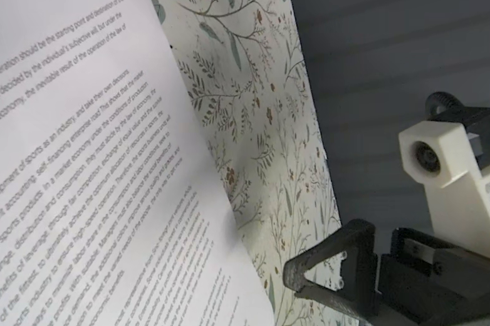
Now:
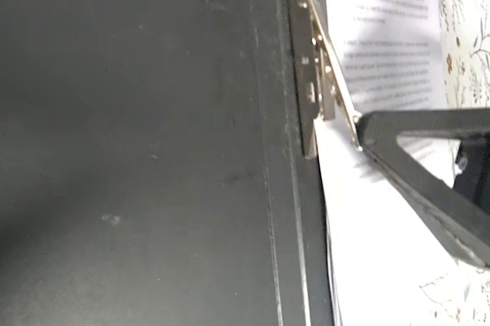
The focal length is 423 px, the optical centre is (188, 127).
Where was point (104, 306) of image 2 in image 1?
out of view
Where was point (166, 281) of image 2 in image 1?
out of view
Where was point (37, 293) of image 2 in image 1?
out of view
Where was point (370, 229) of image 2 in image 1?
out of view
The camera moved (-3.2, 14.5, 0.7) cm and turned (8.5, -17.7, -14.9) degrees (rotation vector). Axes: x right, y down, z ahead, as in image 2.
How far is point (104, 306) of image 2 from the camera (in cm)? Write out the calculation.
Match in image 1: out of view, so can't triangulate
Depth by eye ≈ 12.0 cm
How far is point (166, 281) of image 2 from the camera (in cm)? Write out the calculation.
Match in image 1: out of view, so can't triangulate
Depth by eye ≈ 13.7 cm
